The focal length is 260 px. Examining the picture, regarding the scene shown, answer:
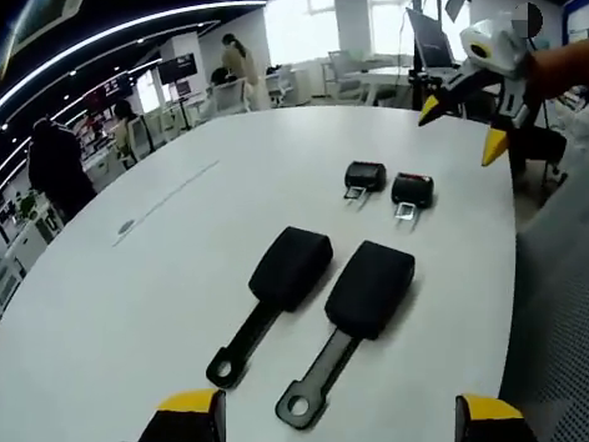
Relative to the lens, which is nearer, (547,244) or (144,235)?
(547,244)

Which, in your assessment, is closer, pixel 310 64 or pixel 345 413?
pixel 345 413

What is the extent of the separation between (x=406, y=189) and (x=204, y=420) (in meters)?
0.302

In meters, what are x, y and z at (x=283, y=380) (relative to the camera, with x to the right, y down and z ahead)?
(-0.011, 0.118, 0.172)

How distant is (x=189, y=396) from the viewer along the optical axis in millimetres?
83

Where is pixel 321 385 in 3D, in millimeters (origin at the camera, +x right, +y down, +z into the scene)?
(16, 115, 159)

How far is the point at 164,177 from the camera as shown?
567 mm

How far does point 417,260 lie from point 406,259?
3.7 centimetres

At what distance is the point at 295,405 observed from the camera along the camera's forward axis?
0.153 m

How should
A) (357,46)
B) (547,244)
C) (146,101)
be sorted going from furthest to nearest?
(146,101), (357,46), (547,244)

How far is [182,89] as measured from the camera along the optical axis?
3233mm

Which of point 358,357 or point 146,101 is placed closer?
point 358,357

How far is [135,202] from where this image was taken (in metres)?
0.507

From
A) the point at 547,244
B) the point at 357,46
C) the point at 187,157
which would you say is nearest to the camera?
the point at 547,244

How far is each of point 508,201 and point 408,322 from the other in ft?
0.815

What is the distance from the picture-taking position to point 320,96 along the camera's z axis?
4093 millimetres

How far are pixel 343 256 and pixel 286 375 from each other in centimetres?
12.8

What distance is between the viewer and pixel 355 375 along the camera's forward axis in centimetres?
16.3

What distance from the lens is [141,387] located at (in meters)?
0.184

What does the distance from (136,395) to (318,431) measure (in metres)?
0.177

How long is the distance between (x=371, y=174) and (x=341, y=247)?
124 millimetres

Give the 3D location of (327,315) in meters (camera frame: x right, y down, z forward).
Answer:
(0.024, 0.071, 0.190)

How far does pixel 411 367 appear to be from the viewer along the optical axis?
0.512 ft
